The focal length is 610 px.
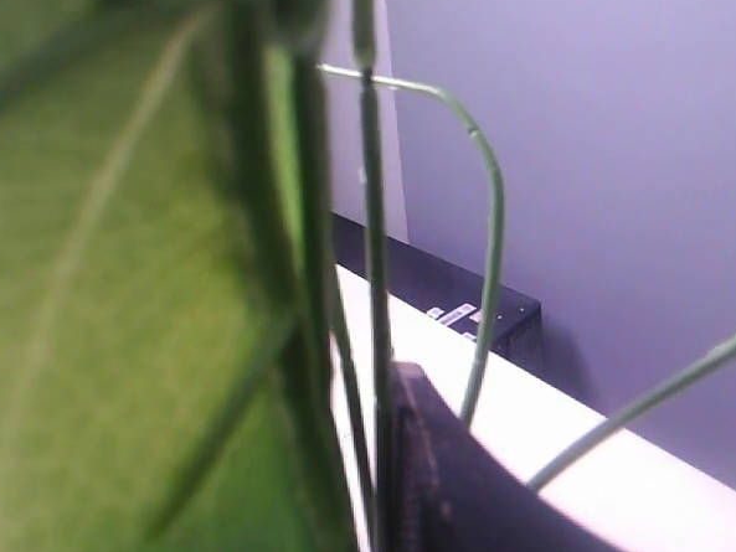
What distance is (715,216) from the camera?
0.59 meters

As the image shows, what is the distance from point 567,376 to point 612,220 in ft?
0.85

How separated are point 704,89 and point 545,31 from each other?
0.572 feet

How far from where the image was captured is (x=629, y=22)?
0.58 meters

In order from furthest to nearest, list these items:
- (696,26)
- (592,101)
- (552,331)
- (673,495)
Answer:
1. (552,331)
2. (592,101)
3. (696,26)
4. (673,495)

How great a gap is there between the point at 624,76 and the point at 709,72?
3.12 inches

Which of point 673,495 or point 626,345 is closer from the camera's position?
point 673,495

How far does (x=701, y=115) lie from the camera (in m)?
0.56

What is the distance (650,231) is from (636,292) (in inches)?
3.12

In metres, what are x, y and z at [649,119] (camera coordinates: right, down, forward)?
(0.276, -0.154, 0.604)

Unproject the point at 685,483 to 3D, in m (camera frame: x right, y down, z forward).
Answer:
(0.142, 0.092, 0.285)

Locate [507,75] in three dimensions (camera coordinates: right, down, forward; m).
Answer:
(0.162, -0.234, 0.706)

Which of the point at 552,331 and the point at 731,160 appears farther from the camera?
the point at 552,331

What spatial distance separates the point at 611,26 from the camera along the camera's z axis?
23.40 inches

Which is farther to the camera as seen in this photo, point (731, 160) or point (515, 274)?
point (515, 274)

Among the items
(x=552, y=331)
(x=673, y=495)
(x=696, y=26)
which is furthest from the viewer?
(x=552, y=331)

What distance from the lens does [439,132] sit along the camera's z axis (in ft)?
2.82

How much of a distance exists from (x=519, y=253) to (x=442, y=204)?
152mm

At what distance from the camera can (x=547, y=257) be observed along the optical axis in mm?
778

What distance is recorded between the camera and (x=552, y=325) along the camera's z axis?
2.720ft

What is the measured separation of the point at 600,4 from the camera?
594mm

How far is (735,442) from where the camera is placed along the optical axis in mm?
703

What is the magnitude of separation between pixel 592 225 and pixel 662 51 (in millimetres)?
203
